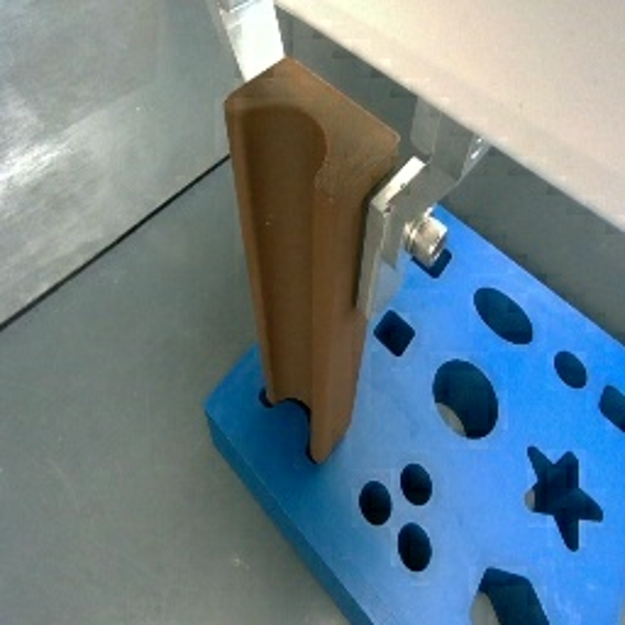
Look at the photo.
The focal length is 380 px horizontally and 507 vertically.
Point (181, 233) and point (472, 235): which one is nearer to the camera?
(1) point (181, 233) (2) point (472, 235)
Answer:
(2)
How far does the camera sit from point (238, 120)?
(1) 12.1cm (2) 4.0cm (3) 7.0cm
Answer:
(1)
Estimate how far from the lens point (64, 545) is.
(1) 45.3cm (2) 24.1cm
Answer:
(2)
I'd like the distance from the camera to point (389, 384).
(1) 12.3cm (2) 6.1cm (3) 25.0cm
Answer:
(3)
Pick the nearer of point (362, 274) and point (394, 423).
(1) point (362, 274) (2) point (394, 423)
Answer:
(1)
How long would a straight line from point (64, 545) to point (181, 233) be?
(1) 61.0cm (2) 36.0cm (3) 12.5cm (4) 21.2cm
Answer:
(4)
